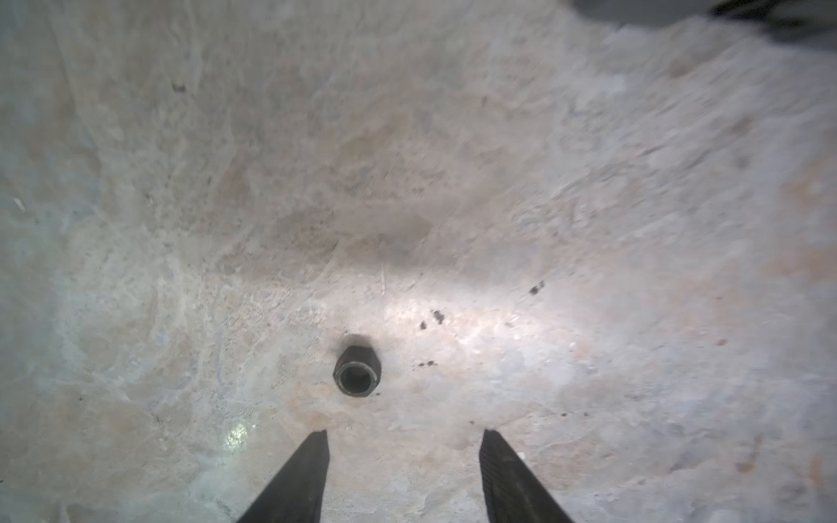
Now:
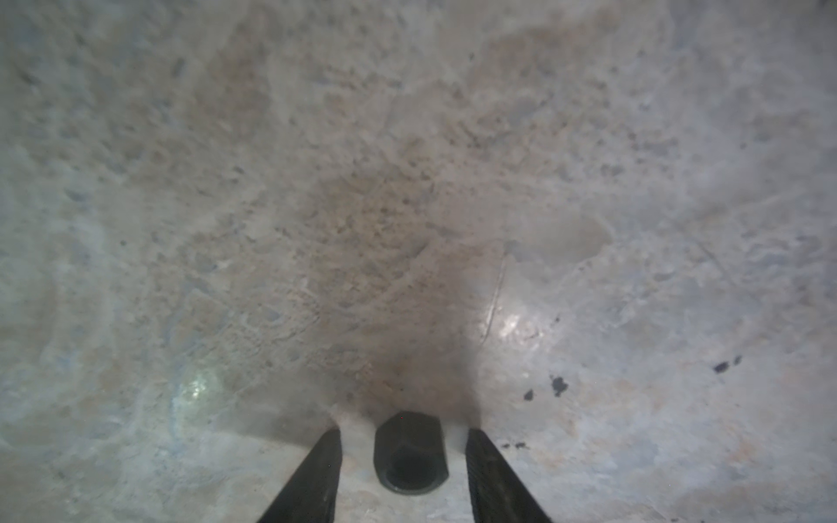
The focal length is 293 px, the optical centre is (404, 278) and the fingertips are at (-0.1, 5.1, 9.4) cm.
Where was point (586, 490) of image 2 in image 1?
[489, 394]
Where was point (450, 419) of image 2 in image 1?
[380, 349]
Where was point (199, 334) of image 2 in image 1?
[229, 311]
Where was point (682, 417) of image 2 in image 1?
[527, 329]
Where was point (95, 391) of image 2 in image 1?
[176, 355]
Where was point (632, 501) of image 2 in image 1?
[525, 400]
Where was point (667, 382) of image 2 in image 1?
[506, 305]
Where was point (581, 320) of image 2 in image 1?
[435, 272]
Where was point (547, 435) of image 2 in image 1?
[445, 353]
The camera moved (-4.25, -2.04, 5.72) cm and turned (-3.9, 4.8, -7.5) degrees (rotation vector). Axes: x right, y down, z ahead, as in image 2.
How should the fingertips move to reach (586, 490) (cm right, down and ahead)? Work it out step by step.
In image 1: (489, 394)
Lens distortion: small
Without the rotation = (489, 394) rotated by (3.9, -4.8, 7.5) degrees = (447, 378)
Parallax in x = 447 - 586 = -139 px
Pixels from centre = 447 - 404 = 43 px
Depth = (focal length * move right - pixels from centre * move ahead) / parallax = (293 * (-4.25) - 43 * 5.72) / (-139) = (-1245.25 - 245.96) / (-139) = -1491.21 / (-139) = 10.7 cm
Right of the camera ~ 6.7 cm
Down from the camera ~ 7.2 cm
From the fingertips = (right, down, depth) - fingertips = (6.7, 7.2, 10.7) - (-0.1, 5.1, 9.4) = (6.8, 2.1, 1.3) cm
Between the fingers? no
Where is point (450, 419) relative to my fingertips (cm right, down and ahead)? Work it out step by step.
In image 1: (380, 349)
Lens distortion: small
Without the rotation = (380, 349) rotated by (3.9, -4.8, 7.5) degrees = (348, 324)
Parallax in x = 348 - 450 = -102 px
Pixels from centre = 348 - 404 = -56 px
Depth = (focal length * move right - pixels from centre * move ahead) / parallax = (293 * (-4.25) - (-56) * 5.72) / (-102) = (-1245.25 - (-320.32)) / (-102) = -924.93 / (-102) = 9.1 cm
Right of the camera ~ 1.4 cm
Down from the camera ~ 4.1 cm
From the fingertips = (right, down, depth) - fingertips = (1.4, 4.1, 9.1) - (-0.1, 5.1, 9.4) = (1.5, -1.0, -0.3) cm
Between the fingers? maybe
